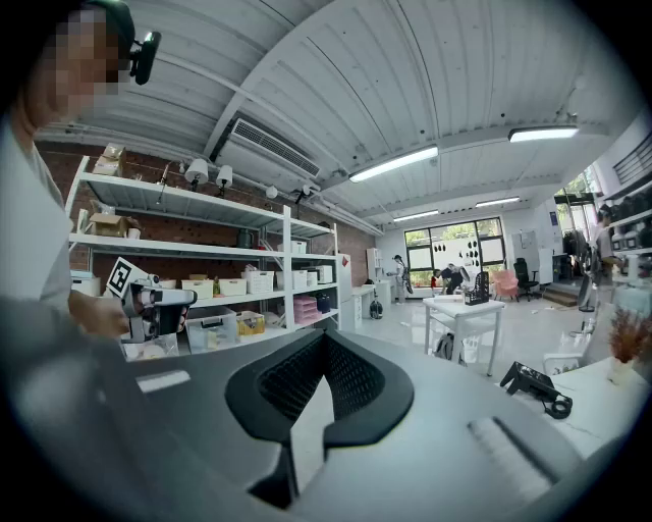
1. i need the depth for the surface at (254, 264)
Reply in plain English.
I'd say 202 cm.
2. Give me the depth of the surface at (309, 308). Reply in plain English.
About 183 cm from the camera.
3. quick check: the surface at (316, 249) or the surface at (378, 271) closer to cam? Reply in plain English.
The surface at (316, 249) is nearer.
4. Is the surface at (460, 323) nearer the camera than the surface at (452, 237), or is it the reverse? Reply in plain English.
The surface at (460, 323) is nearer the lens.
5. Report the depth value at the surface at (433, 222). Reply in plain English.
It's 463 cm away.
